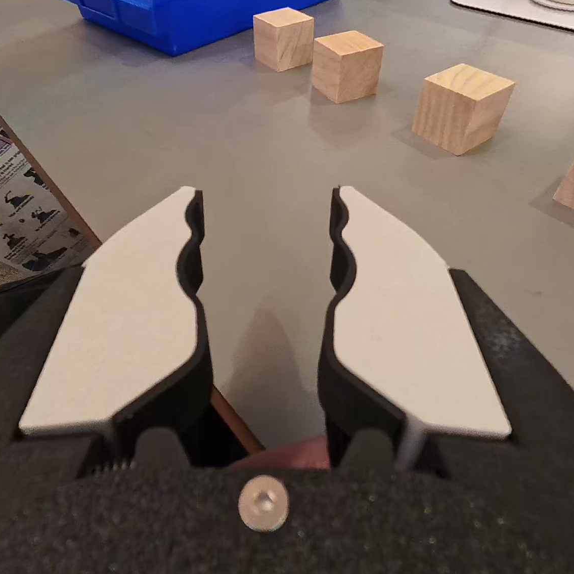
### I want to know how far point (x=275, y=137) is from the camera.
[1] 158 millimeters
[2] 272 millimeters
[2]

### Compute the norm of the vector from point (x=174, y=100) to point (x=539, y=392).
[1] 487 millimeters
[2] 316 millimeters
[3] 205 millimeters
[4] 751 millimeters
[2]

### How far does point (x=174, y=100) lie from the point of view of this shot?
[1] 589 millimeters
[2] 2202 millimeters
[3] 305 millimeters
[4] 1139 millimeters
[3]

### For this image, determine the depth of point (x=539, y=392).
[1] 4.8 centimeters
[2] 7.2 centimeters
[2]

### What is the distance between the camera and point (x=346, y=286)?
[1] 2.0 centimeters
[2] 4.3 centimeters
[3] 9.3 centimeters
[3]

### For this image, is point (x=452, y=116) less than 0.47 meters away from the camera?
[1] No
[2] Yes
[2]

